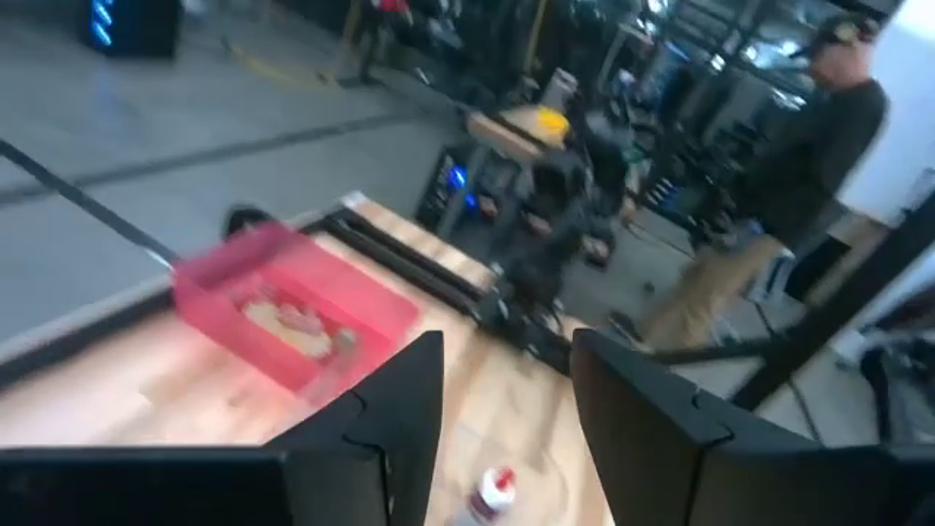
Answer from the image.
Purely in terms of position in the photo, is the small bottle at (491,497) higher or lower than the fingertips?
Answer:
The small bottle at (491,497) is lower in the photo.
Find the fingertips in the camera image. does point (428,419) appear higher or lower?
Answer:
Point (428,419) is lower in the camera image.
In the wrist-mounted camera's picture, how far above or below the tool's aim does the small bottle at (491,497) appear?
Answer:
Move 28.3 cm down.
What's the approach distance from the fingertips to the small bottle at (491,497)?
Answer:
Approx. 23.2 cm.
